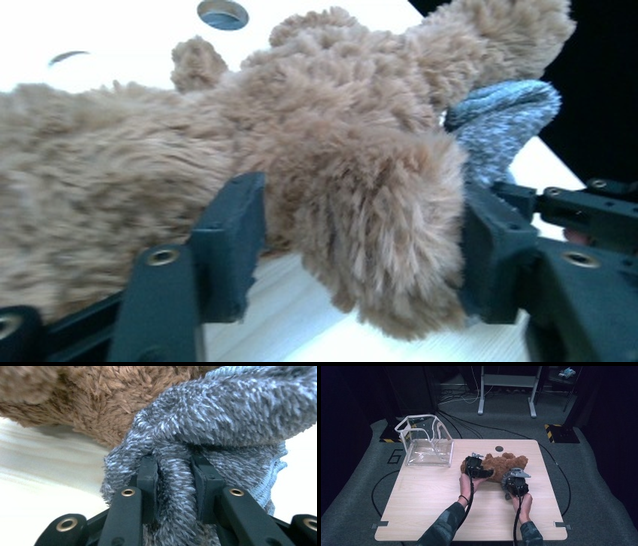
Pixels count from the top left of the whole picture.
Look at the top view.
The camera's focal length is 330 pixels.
depth check: pixel column 175, row 21 beyond the sock located at column 501, row 122? Write 1 for yes and 0 for no. Answer: 1
the depth at pixel column 218, row 257? Answer in centimeters. Answer: About 7.3 cm.
What's the additional depth of pixel column 240, row 28 compared with pixel column 308, row 318? Answer in centimeters. Answer: About 11.7 cm.
Depth to pixel column 512, row 259, please. Answer in centimeters. Answer: About 7.2 cm.
